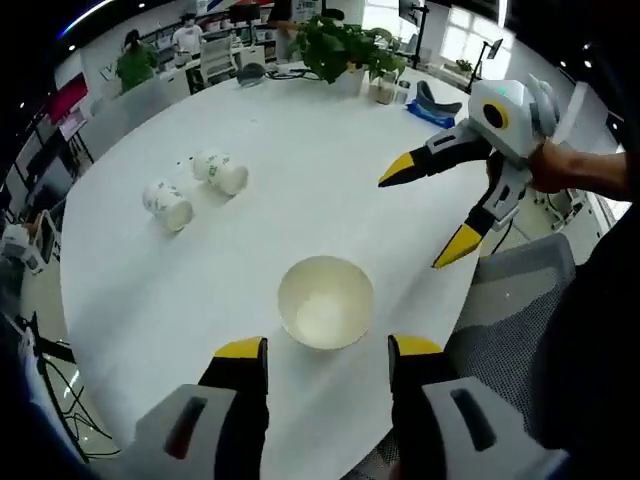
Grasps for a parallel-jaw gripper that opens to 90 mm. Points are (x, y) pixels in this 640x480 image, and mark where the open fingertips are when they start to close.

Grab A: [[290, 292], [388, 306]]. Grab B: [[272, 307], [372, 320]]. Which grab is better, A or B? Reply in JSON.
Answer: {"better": "B", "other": "finger_hits_object"}

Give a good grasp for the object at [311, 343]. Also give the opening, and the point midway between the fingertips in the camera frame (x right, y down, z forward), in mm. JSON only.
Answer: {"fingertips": [[273, 295], [372, 321]], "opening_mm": 90, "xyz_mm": [-2, 61, 176]}

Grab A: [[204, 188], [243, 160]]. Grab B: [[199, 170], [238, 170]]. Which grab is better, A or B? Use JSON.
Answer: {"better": "A", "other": "too_narrow"}

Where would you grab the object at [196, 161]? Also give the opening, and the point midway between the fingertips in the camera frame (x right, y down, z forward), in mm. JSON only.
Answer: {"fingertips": [[200, 184], [234, 157]], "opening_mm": 82, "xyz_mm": [-185, -120, 321]}

